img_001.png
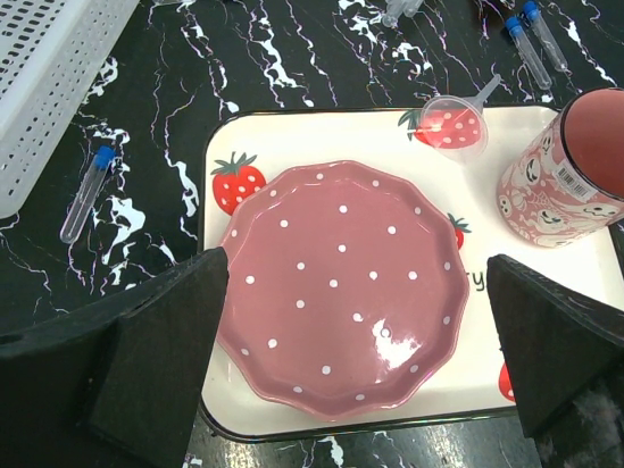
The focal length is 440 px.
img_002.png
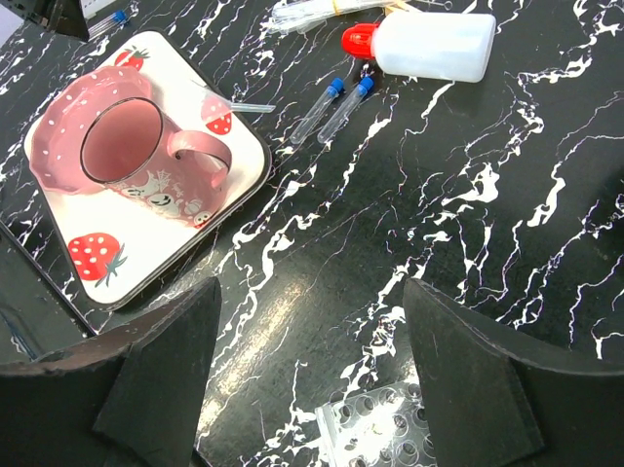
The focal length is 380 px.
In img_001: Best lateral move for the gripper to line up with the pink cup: right.
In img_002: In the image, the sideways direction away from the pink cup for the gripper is right.
